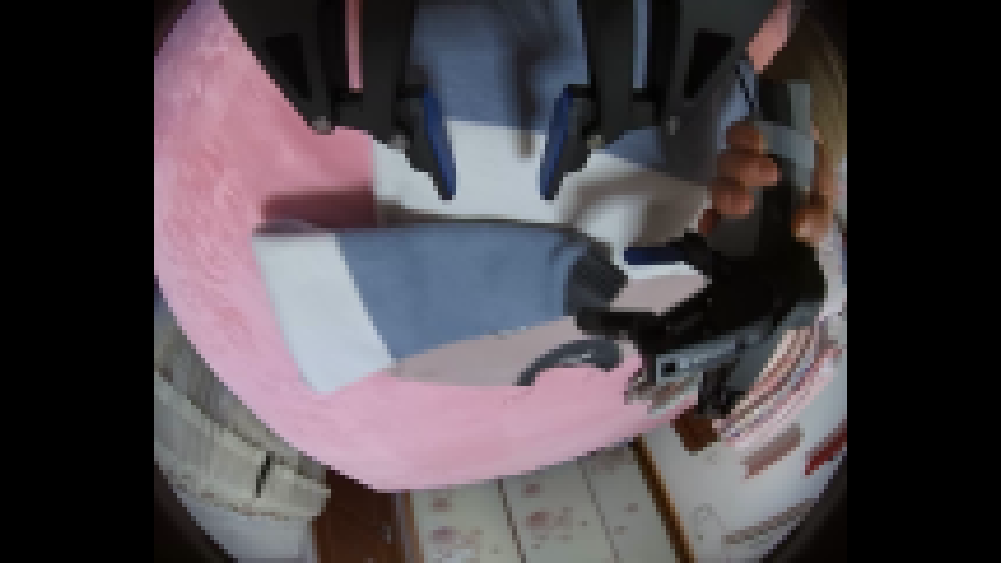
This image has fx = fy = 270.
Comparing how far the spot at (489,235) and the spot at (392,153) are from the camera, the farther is the spot at (489,235).
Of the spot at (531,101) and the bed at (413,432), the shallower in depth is the spot at (531,101).
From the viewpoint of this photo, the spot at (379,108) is 6.1 centimetres away.
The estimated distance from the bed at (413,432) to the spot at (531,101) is 50.1 centimetres.
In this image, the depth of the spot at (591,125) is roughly 7.3 centimetres.
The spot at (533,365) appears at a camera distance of 32.2 centimetres.
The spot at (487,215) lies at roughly 18.5 centimetres from the camera.
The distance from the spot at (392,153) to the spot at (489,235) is 8.5 centimetres.
